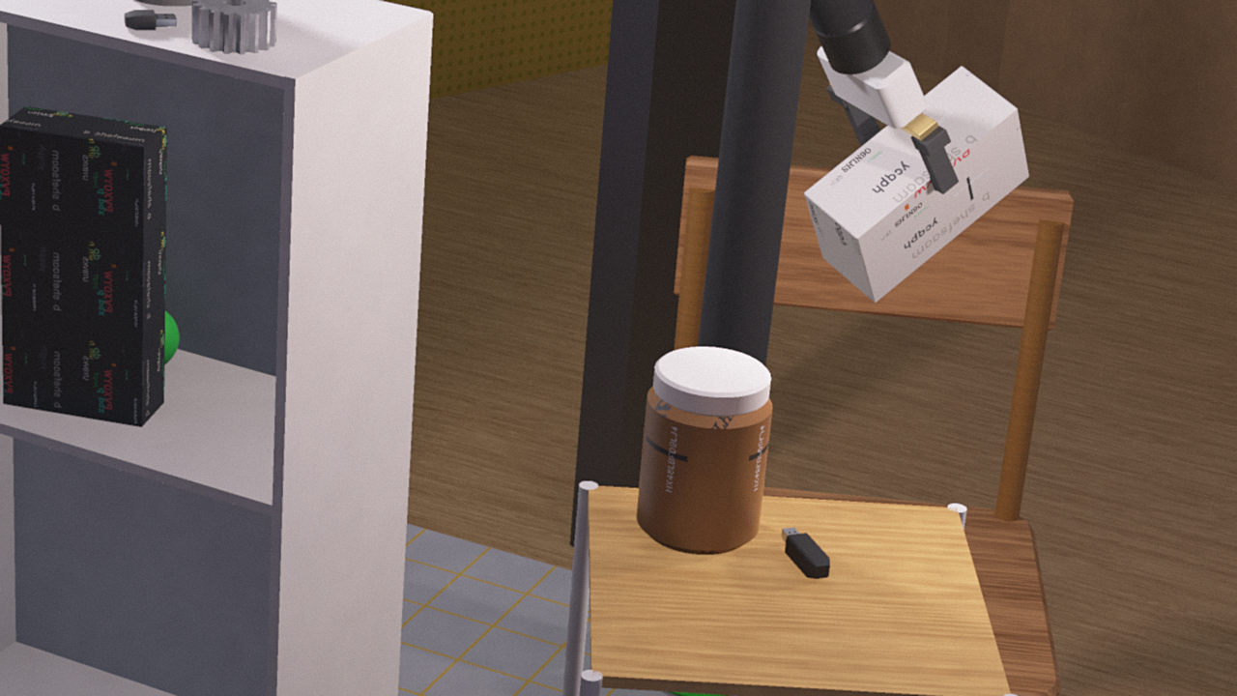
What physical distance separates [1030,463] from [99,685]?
8.443 feet

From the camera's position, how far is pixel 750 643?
57.30 inches

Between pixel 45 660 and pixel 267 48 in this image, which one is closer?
pixel 267 48

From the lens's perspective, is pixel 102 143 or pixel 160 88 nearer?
pixel 102 143

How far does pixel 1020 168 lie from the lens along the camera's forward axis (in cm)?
218.6

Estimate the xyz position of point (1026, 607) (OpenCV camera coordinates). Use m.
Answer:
(0.435, 0.276, 2.872)

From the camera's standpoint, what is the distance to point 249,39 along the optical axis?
60.09 inches

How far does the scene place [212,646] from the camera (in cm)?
187.1

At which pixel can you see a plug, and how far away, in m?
[149,19], 1.546 m

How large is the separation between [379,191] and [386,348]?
0.363ft

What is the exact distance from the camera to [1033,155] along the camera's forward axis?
18.486 feet

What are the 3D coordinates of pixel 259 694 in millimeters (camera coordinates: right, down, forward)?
(-248, 240, 1867)

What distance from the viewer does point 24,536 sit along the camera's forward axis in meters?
1.912

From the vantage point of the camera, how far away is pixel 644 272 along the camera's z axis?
3.721 metres

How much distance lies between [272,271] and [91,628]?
0.340 m

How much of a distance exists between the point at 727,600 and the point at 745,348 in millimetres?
404

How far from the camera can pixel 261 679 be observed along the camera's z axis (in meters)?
1.862
